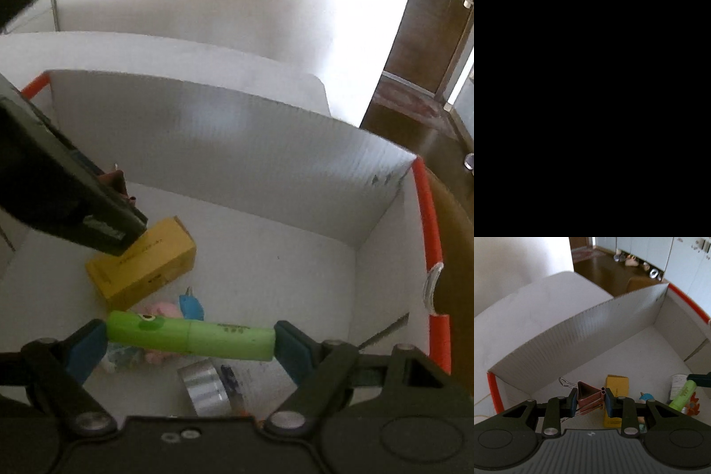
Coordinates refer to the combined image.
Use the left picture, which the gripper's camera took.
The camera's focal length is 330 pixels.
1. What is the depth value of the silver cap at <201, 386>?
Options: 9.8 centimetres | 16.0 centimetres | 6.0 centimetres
16.0 centimetres
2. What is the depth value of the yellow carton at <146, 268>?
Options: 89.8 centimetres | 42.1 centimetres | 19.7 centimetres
19.7 centimetres
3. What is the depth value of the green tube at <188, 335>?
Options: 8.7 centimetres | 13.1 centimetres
13.1 centimetres
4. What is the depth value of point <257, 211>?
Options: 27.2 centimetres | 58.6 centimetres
27.2 centimetres
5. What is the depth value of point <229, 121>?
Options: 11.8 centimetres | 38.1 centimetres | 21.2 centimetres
21.2 centimetres
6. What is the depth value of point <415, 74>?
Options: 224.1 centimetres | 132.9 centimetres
224.1 centimetres
